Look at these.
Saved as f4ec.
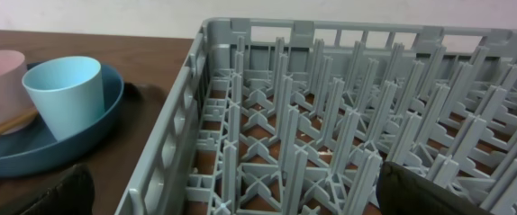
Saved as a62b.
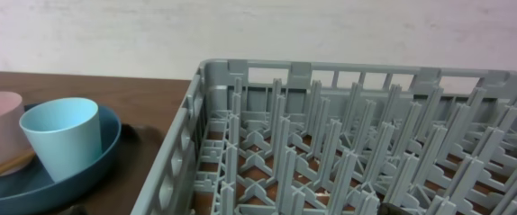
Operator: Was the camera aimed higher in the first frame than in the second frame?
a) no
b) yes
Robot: a) no
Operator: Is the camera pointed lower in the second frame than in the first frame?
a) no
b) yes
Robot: a) no
